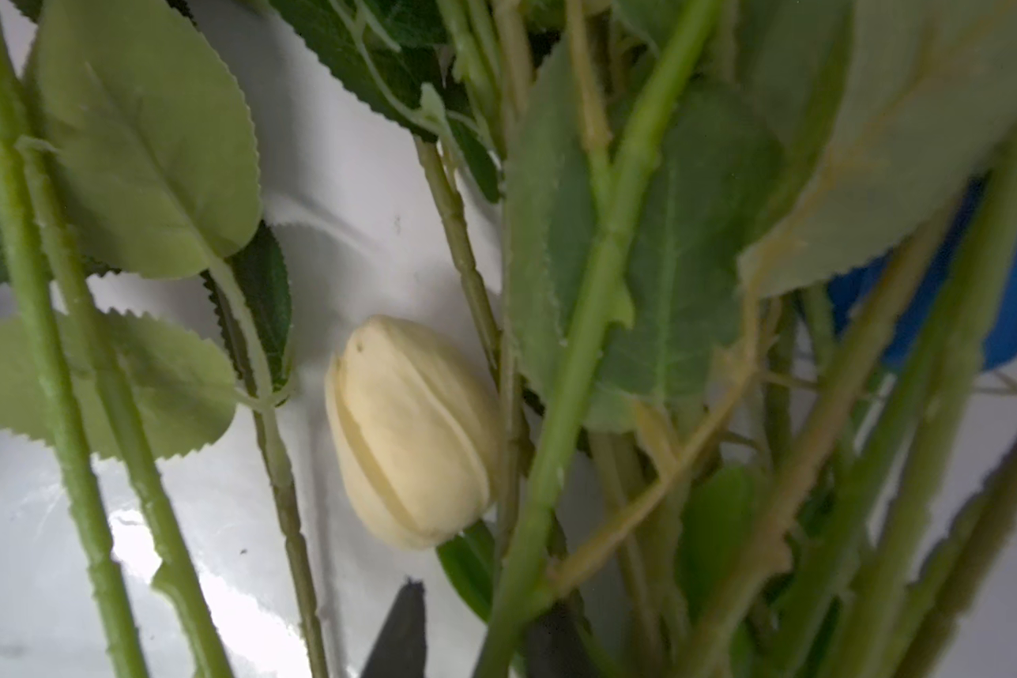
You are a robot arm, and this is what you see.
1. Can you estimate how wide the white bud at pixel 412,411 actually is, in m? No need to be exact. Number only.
0.03
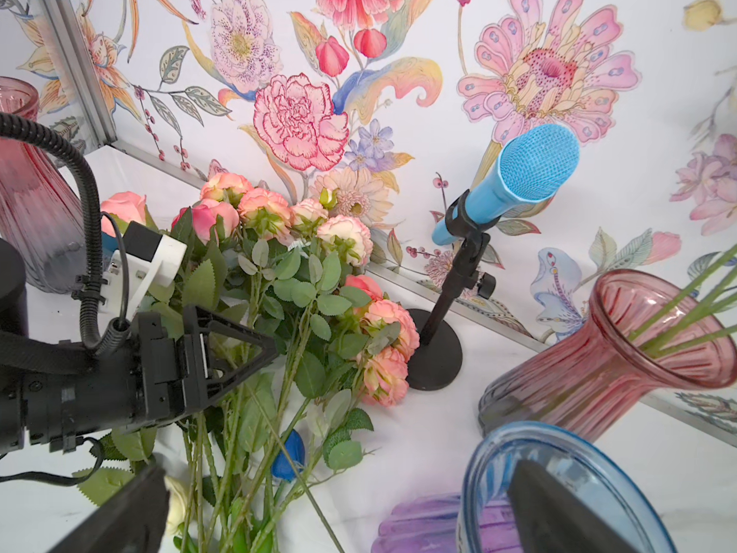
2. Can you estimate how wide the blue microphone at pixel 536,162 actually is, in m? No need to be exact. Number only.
0.04
